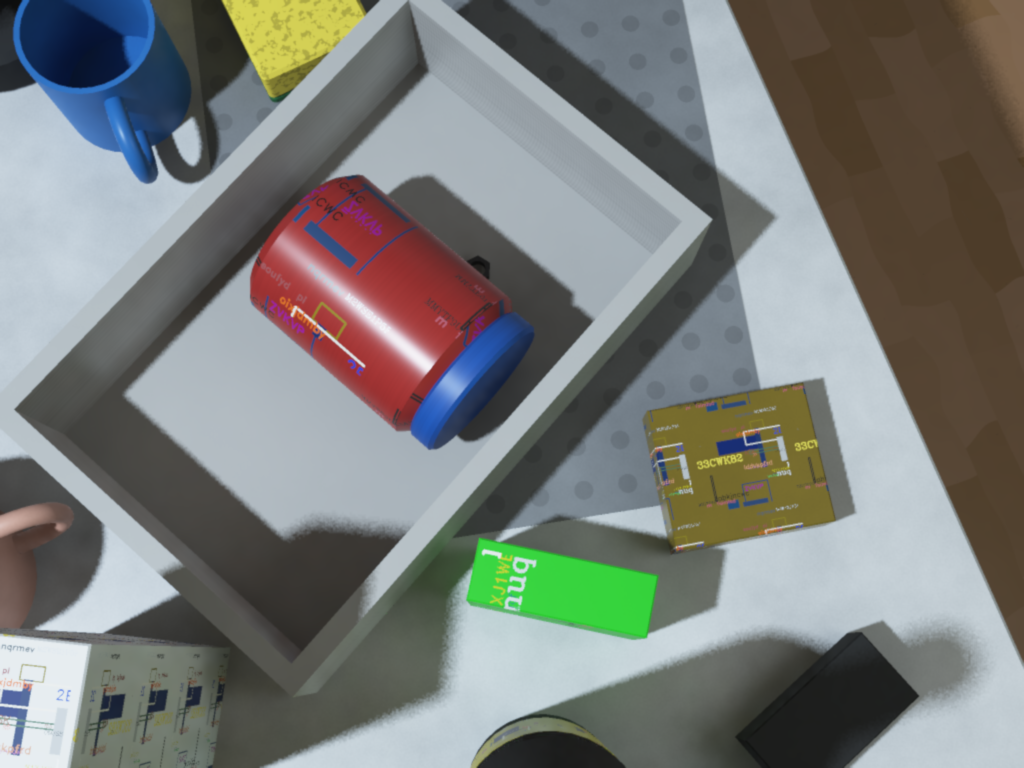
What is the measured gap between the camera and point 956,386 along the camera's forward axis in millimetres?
1322

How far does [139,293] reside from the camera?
2.099 feet

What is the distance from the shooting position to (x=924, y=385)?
4.337ft

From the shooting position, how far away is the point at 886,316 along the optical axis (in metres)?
1.34

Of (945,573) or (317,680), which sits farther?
(945,573)

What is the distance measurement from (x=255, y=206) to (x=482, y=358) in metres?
0.16

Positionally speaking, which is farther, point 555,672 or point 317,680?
point 555,672

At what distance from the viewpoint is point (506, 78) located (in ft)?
2.13

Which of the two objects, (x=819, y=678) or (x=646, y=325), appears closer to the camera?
(x=819, y=678)

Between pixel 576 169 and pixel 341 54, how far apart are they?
0.13 meters

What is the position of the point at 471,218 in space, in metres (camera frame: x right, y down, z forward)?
(-0.022, -0.090, 0.710)

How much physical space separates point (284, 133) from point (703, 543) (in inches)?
11.50

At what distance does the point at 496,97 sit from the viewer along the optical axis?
0.68 m

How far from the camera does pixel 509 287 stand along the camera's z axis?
702 mm

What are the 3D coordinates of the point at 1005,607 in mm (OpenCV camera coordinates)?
(484, 219, 1277)

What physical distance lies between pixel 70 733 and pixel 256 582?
9.16 inches

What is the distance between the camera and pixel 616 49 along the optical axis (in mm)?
734

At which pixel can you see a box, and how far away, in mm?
[737, 468], 659 mm
